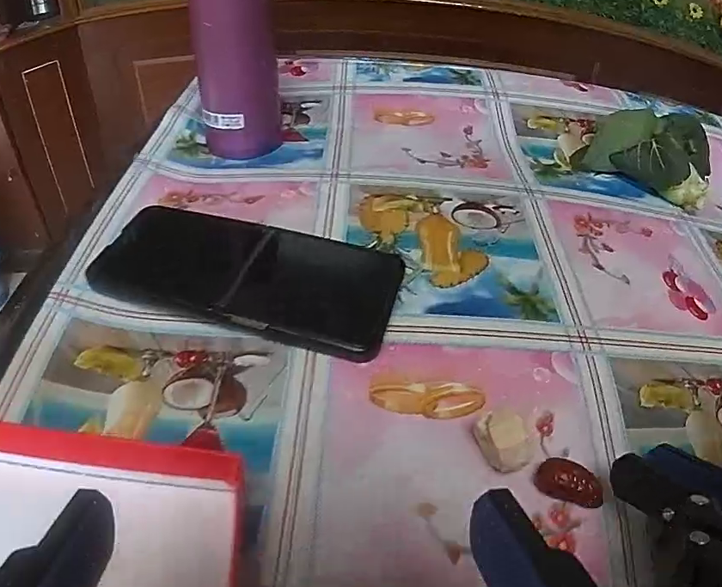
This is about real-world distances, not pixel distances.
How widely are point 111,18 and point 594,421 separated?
1.31 m

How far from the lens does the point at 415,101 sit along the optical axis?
1.536 feet

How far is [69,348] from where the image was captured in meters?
0.24

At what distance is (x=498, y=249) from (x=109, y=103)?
1262 mm

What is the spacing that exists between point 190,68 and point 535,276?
1139 millimetres

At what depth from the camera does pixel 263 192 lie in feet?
1.19

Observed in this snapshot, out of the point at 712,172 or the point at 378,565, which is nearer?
the point at 378,565

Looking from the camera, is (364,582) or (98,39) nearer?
(364,582)

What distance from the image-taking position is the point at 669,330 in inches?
11.12

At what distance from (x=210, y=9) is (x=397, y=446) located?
0.31 metres

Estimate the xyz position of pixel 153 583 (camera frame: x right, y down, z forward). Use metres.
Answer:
(-0.073, 0.104, 0.159)

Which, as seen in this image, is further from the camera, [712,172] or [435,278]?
[712,172]

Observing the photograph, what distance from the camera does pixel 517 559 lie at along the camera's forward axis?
8.8 cm

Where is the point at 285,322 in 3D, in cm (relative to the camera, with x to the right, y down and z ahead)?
(-3.6, 1.4, 25.5)

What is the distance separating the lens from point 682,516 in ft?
0.46

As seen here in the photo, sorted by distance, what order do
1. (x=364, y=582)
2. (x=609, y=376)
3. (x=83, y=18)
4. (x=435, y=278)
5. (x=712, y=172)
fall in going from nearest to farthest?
(x=364, y=582) < (x=609, y=376) < (x=435, y=278) < (x=712, y=172) < (x=83, y=18)

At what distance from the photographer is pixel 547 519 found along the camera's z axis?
197 mm

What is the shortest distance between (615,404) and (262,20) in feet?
1.09

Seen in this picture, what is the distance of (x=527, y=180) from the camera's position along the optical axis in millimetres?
395

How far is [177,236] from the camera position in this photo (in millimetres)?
296

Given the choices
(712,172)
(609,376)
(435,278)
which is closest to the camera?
(609,376)

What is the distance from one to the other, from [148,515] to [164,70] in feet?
4.08

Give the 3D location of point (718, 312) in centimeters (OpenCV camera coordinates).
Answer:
(24.4, 0.5, 29.8)
